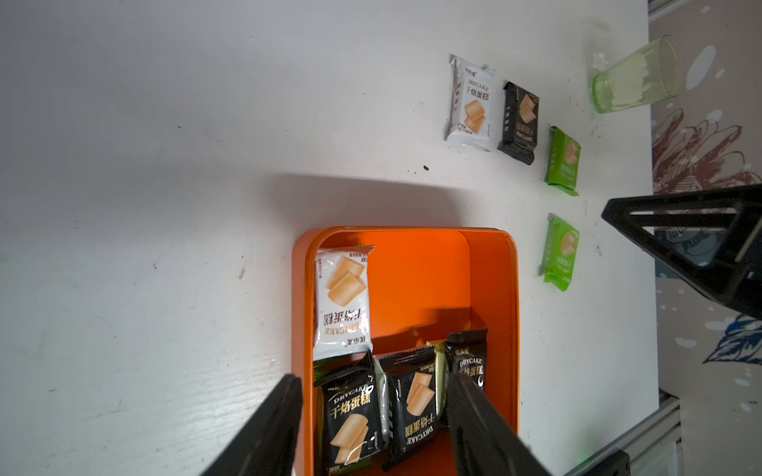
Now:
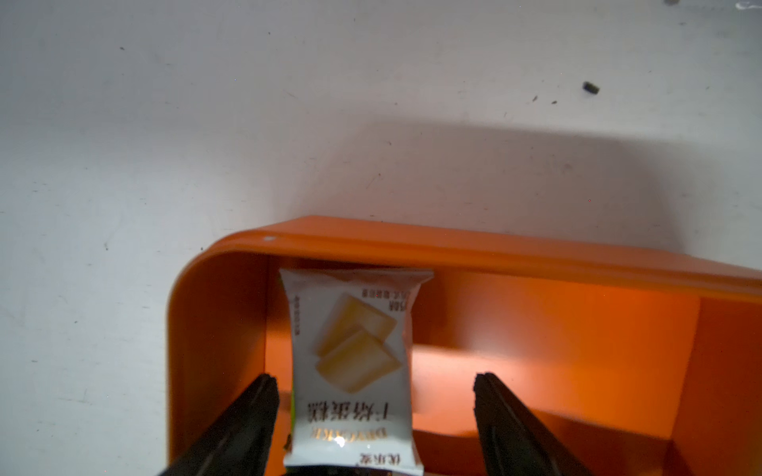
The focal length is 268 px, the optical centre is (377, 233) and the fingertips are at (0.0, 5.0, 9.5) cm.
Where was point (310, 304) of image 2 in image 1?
[326, 262]
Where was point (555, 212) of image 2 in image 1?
[421, 217]
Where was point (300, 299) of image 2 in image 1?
[321, 260]
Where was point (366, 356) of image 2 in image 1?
[351, 285]
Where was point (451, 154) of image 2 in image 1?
[379, 194]
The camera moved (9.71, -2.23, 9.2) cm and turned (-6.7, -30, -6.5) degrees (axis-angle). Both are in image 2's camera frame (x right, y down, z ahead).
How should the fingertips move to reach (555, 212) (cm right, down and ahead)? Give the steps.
In image 1: (421, 217)
Lens distortion: small
Without the rotation = (421, 217) rotated by (6.7, 30, 6.5) degrees = (603, 192)
Disparity in x = 603 - 555 = 48 px
Pixels from centre = 603 - 377 = 226 px
Depth = (focal length × move right - pixels from centre × move ahead) / disparity = (268 × 9.71 - 226 × 9.2) / 48 = (2602.28 - 2079.2) / 48 = 523.08 / 48 = 10.9 cm
Right of the camera = (x - centre x) × depth / focal length = (555 - 377) × 10.9 / 268 = 7.2 cm
Down from the camera = (y - centre y) × depth / focal length = (212 - 233) × 10.9 / 268 = -0.9 cm
From the fingertips = (right, down, depth) - fingertips = (7.2, -0.9, 10.9) - (0.0, 5.0, 9.5) = (7.2, -5.9, 1.4) cm
Would the fingertips close on that exact spot? no
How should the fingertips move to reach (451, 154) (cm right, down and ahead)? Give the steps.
In image 1: (379, 194)
Lens distortion: small
Without the rotation = (379, 194) rotated by (6.7, 30, 6.5) degrees = (544, 161)
Disparity in x = 544 - 451 = 93 px
Pixels from centre = 544 - 377 = 167 px
Depth = (focal length × move right - pixels from centre × move ahead) / disparity = (268 × 9.71 - 167 × 9.2) / 93 = (2602.28 - 1536.4) / 93 = 1065.88 / 93 = 11.5 cm
Right of the camera ≈ 3.1 cm
Down from the camera ≈ -3.1 cm
From the fingertips = (right, down, depth) - fingertips = (3.1, -3.1, 11.5) - (0.0, 5.0, 9.5) = (3.1, -8.1, 2.0) cm
Would the fingertips close on that exact spot? no
